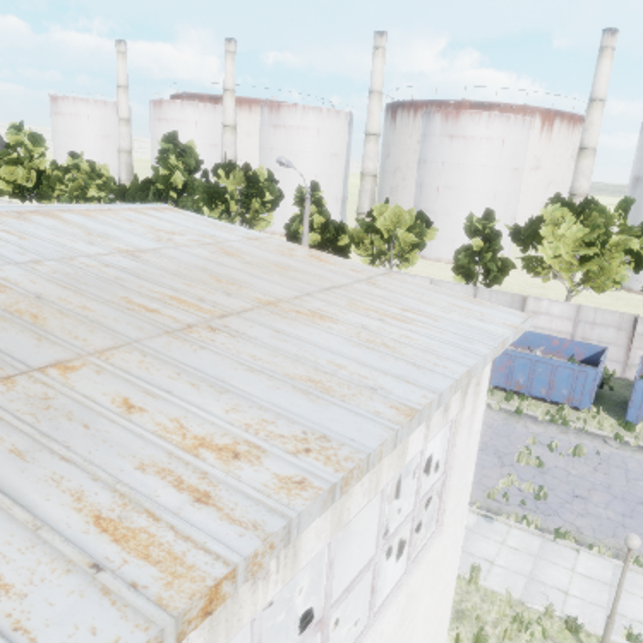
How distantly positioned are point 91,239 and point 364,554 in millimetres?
7670

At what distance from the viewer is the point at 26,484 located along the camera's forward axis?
11.1 feet

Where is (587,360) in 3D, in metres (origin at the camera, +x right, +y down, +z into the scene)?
(14.35, 2.15, 28.34)

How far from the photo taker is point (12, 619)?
2529mm

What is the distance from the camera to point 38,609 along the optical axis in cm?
259

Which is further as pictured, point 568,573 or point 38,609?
point 568,573

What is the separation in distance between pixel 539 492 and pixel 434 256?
50.3 metres

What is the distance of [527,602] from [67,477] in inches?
529

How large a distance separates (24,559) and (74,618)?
49 centimetres

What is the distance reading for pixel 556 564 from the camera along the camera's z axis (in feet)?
48.6

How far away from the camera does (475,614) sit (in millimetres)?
12854

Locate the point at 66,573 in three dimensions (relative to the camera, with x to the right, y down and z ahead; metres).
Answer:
(-1.25, 1.26, 2.80)

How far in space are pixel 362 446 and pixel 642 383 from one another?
77.0 ft

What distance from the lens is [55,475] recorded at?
3499mm

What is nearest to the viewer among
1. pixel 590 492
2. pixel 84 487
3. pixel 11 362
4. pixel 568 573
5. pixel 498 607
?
pixel 84 487

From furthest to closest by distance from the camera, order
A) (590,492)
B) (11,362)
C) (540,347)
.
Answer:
(540,347), (590,492), (11,362)

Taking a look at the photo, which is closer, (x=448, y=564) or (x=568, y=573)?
(x=448, y=564)

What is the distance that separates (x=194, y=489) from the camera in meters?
3.54

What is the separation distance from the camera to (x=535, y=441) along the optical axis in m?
21.3

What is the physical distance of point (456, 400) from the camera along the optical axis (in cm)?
749

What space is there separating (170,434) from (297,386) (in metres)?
1.38

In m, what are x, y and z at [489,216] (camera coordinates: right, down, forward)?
(11.79, -7.21, 37.46)

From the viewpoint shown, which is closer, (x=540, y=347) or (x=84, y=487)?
(x=84, y=487)
